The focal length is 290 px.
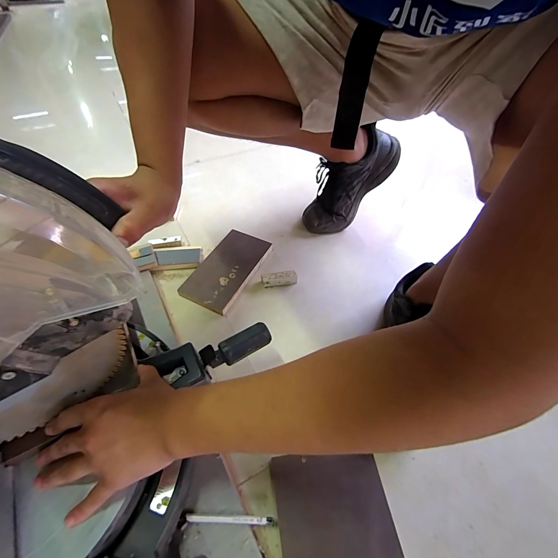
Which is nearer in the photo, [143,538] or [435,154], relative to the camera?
[143,538]

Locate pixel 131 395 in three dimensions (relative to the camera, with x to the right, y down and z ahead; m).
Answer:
(-0.153, 0.121, 0.302)

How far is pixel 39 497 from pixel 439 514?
45.9cm

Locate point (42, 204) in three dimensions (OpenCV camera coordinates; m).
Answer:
(-0.130, -0.041, 0.159)

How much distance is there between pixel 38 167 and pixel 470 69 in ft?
1.462

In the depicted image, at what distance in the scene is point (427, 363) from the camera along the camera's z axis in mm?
165

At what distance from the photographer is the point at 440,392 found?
0.518 ft

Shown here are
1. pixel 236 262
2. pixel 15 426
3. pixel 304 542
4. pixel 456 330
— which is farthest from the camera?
pixel 236 262

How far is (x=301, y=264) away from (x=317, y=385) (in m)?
0.451

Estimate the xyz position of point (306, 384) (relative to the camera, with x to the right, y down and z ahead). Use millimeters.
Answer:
(20, 76, 208)

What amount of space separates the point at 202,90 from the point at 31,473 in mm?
499

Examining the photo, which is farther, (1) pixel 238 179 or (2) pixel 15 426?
(1) pixel 238 179

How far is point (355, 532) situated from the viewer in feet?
1.140

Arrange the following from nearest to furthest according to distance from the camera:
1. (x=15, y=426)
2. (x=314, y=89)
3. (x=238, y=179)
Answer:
(x=15, y=426), (x=314, y=89), (x=238, y=179)

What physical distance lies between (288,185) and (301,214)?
0.457ft

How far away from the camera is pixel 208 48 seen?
36.4cm

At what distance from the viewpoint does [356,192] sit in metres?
0.666

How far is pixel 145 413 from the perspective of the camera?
0.907ft

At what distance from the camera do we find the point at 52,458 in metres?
0.303

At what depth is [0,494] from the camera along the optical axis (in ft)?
0.928

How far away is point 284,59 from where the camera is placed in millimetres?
386

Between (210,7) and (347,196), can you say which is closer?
(210,7)

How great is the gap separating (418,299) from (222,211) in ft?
1.653
